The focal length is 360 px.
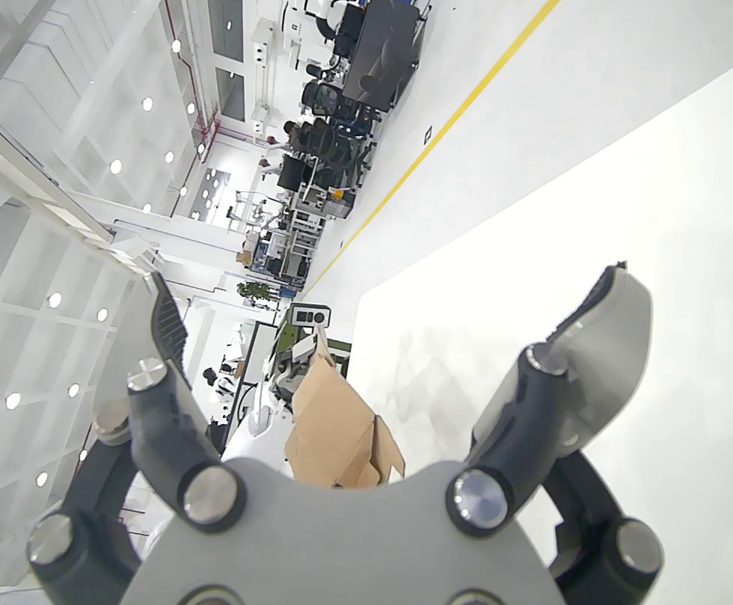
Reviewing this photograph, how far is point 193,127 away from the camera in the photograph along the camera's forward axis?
623.0 cm

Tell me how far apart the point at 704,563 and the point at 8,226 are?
5.872 meters

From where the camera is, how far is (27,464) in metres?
4.801

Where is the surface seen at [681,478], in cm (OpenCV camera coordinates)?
(18.5, 10.4, 20.9)

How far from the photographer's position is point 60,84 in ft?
12.013

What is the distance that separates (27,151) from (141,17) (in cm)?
245.3

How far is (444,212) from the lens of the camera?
2006 millimetres

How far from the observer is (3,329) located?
160.66 inches

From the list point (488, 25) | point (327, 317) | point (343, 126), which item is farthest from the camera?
point (343, 126)

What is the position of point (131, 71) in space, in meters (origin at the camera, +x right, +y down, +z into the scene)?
(-3.568, -3.443, 4.785)

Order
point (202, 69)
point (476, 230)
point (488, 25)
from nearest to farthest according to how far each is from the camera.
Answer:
point (476, 230) < point (488, 25) < point (202, 69)

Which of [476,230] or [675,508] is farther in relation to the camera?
[476,230]

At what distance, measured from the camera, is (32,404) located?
15.535 feet

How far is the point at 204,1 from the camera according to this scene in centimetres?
540.2

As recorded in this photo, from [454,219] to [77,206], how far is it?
4536 millimetres

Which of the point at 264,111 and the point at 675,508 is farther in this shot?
the point at 264,111

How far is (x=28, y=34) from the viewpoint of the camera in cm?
331.0

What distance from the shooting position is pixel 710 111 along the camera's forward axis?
0.211m

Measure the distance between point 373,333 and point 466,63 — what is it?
2.170 m

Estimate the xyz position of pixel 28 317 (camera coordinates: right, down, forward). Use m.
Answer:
(-4.286, 0.221, 4.364)

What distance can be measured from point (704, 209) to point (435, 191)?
2077 millimetres

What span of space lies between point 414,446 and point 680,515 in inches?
14.32

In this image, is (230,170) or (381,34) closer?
(381,34)
